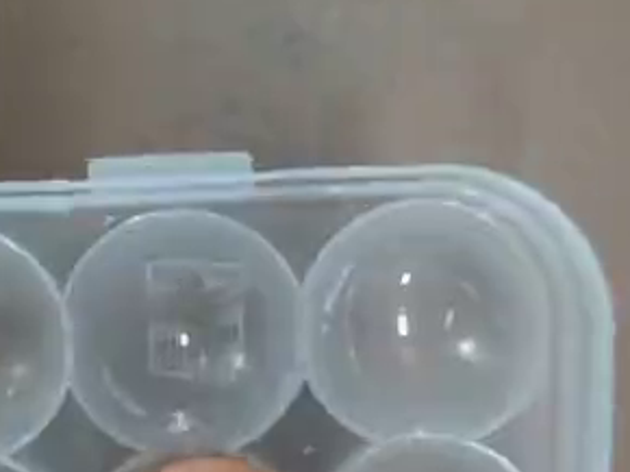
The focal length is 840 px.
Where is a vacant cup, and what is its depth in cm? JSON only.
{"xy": [183, 299], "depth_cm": 17.6}
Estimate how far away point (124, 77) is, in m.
0.19
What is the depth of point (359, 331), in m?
0.18
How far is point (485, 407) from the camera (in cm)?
17.4
